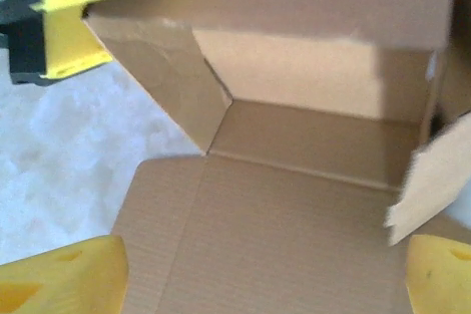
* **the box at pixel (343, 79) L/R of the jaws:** right
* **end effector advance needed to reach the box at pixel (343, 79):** 0.16m
